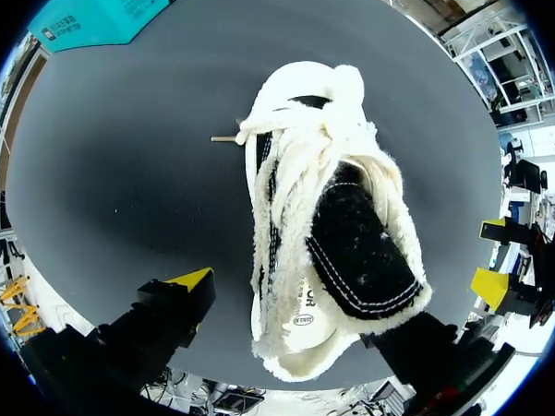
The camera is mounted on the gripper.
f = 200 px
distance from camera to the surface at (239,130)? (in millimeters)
Roughly 151 millimeters.
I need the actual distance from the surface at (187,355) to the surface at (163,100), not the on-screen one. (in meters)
I'd say 0.263 meters.
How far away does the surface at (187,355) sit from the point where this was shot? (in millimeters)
152 millimeters or so.
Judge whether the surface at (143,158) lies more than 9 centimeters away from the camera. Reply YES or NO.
YES
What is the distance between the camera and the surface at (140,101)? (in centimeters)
13.3 centimeters from the camera.
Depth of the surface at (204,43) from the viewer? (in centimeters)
Estimated at 13.9 centimeters.
